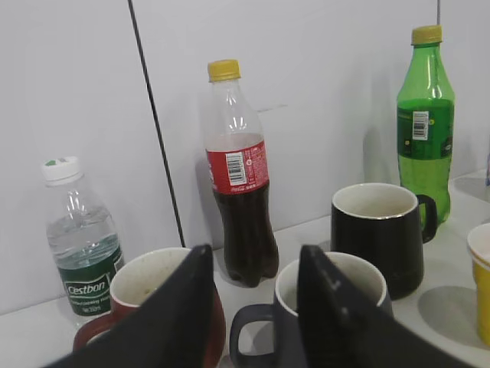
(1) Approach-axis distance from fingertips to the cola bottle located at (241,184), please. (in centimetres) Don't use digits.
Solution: twenty-four centimetres
